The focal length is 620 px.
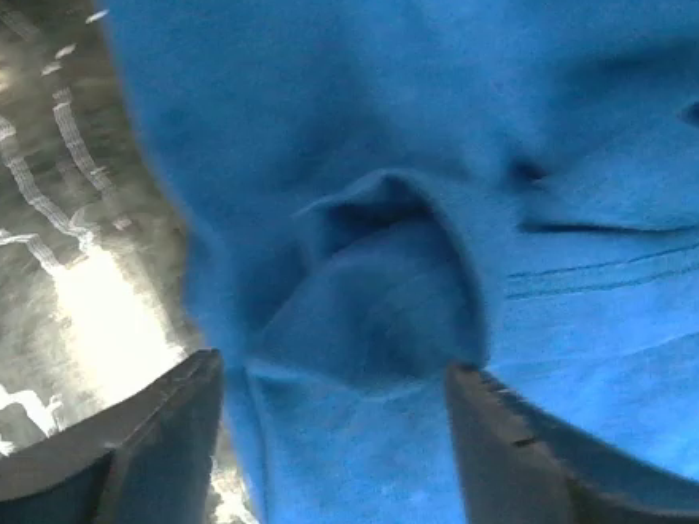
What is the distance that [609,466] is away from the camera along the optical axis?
8.0cm

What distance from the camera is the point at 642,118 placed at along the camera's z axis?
0.159 meters

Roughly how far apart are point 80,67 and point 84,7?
14mm

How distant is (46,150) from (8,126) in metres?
0.011

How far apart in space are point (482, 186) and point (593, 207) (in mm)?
30

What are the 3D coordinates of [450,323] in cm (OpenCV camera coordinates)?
(2.4, 1.5, 15.0)

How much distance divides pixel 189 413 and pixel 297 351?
4.1 centimetres

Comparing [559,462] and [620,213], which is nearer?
[559,462]

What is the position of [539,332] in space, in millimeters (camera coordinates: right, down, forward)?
(51, 19, 167)

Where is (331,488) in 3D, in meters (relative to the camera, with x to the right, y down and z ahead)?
(-0.005, 0.064, 0.173)

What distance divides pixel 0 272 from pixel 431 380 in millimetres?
120

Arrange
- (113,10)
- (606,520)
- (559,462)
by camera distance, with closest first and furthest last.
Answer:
(606,520), (559,462), (113,10)

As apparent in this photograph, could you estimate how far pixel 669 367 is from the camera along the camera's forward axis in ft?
0.604

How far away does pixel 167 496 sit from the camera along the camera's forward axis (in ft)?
0.330

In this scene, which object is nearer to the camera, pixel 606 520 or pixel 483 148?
pixel 606 520

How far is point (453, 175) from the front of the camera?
15.7 centimetres

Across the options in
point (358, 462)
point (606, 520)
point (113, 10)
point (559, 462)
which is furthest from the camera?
point (358, 462)

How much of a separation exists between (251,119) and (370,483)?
0.342 feet

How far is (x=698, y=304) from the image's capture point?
6.75 inches

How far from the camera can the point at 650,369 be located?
18.3 centimetres

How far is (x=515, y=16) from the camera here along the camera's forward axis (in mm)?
153

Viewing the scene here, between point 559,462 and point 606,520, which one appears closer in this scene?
point 606,520

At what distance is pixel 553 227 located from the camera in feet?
0.539
